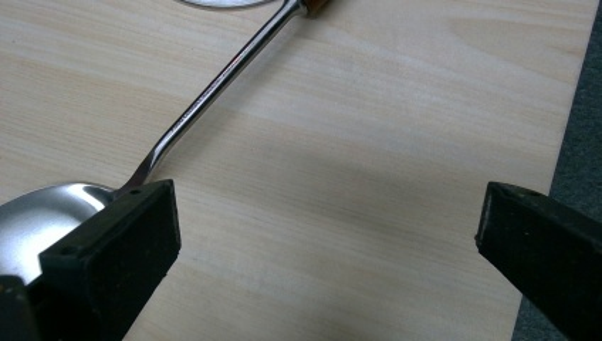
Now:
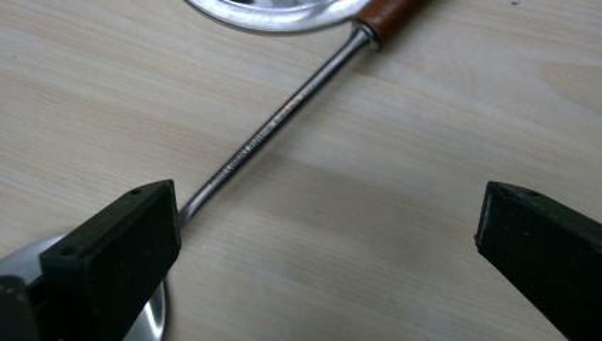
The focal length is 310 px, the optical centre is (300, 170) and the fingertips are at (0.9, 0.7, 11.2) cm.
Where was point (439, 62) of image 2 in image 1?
[366, 23]
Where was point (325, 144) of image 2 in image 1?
[272, 98]
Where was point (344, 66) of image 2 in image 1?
[279, 28]
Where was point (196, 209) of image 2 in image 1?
[159, 155]
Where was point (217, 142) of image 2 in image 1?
[182, 102]
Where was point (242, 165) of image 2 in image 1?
[197, 114]
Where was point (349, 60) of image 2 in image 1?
[284, 22]
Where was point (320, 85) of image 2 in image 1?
[260, 44]
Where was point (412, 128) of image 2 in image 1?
[344, 80]
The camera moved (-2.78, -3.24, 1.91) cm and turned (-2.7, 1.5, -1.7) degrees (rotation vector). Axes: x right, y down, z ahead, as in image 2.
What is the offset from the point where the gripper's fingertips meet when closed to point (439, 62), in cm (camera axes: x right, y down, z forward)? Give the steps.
Match in image 1: (366, 23)
Lens distortion: small
Without the rotation = (366, 23) rotated by (2.7, -1.5, 1.7) degrees = (364, 8)
Shift in x = 364 − 439 = -75 px
Pixels from centre = 364 − 300 = 64 px
Depth = (focal length × move right − pixels from centre × move ahead) / shift = (310 × (-2.78) − 64 × 1.91) / (-75) = (-861.8 − 122.24) / (-75) = -984.04 / (-75) = 13.1 cm
Right of the camera = (x − centre x) × depth / focal length = (439 − 300) × 13.1 / 310 = 5.9 cm
Down from the camera = (y − centre y) × depth / focal length = (62 − 170) × 13.1 / 310 = -4.6 cm
From the fingertips = (right, down, depth) − fingertips = (5.9, -4.6, 13.1) − (0.9, 0.7, 11.2) = (5.0, -5.3, 1.9) cm
Between the fingers? no
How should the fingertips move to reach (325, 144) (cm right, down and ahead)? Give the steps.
Match in image 1: (272, 98)
Lens distortion: small
Without the rotation = (272, 98) rotated by (2.7, -1.5, 1.7) degrees = (266, 81)
Shift in y = 81 − 144 = -63 px
Pixels from centre = 81 − 170 = -89 px
Depth = (focal length × move down − pixels from centre × move ahead) / shift = (310 × (-3.24) − (-89) × 1.91) / (-63) = (-1004.4 − (-169.99)) / (-63) = -834.41 / (-63) = 13.2 cm
Right of the camera = (x − centre x) × depth / focal length = (325 − 300) × 13.2 / 310 = 1.1 cm
Down from the camera = (y − centre y) × depth / focal length = (144 − 170) × 13.2 / 310 = -1.1 cm
From the fingertips = (right, down, depth) − fingertips = (1.1, -1.1, 13.2) − (0.9, 0.7, 11.2) = (0.2, -1.8, 2.0) cm
Between the fingers? no
